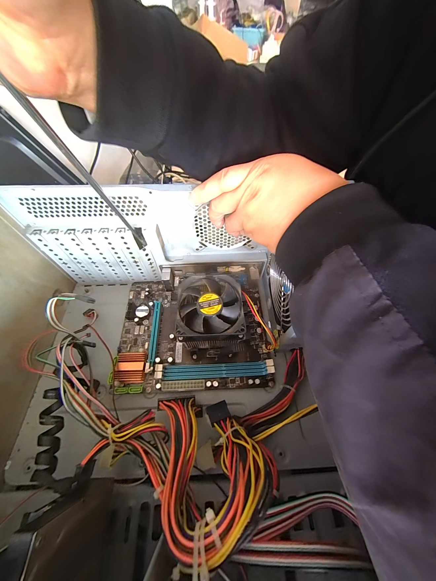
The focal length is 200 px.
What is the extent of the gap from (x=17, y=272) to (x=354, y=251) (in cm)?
33.7

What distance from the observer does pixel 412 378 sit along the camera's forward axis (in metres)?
0.070

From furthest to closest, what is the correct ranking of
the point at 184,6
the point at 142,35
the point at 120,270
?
the point at 184,6, the point at 120,270, the point at 142,35

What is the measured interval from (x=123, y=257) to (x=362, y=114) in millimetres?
295

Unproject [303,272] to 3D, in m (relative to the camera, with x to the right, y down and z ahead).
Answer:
(0.057, -0.012, 0.133)

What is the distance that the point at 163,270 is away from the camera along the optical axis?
304mm

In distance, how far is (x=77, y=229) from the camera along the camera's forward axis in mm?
247

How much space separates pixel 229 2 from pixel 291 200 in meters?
2.022

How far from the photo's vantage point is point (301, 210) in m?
0.153

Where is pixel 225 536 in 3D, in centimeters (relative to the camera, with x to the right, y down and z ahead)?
(0.4, 12.9, 10.5)

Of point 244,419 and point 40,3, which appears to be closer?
point 40,3

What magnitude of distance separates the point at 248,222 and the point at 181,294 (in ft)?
0.387

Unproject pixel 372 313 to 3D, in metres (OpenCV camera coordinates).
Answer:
(0.065, 0.010, 0.084)

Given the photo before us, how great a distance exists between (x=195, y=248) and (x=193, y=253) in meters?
0.013

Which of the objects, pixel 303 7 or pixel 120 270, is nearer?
pixel 120 270

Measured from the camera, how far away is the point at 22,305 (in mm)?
243

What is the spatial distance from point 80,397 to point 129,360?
0.068 metres

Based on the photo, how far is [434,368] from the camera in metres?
0.066

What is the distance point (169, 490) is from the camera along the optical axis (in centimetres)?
13.7

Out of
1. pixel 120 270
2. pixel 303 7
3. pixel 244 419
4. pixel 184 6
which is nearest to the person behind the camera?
pixel 244 419

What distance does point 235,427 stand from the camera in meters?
0.194

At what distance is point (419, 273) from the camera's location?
0.080 m

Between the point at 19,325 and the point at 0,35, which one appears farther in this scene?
the point at 19,325
